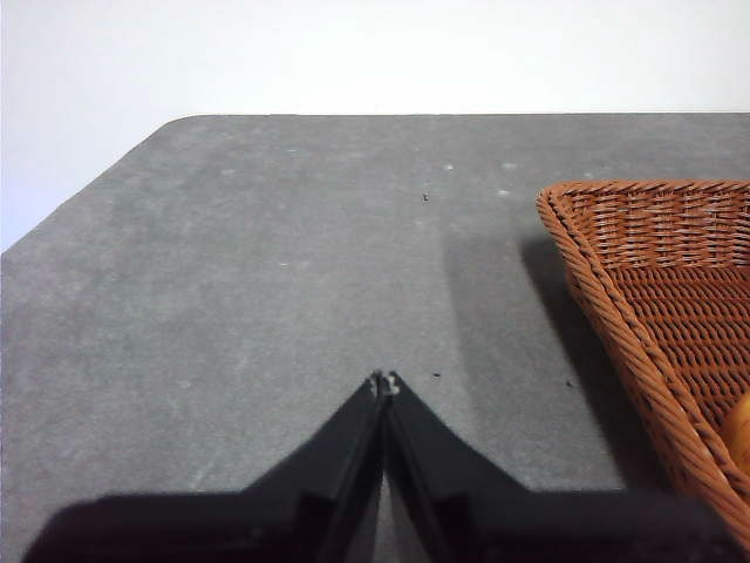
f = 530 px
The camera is 20.9 cm above the table.
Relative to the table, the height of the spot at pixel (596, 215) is 4.2 cm.
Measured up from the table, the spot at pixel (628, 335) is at 6.3 cm.
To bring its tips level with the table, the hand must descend 11.4 cm.
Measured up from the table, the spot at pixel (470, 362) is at 0.0 cm.
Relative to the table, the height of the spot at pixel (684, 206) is 4.7 cm.
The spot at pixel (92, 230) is 0.0 cm above the table.
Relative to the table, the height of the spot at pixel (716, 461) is 5.2 cm.
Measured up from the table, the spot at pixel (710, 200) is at 5.0 cm.
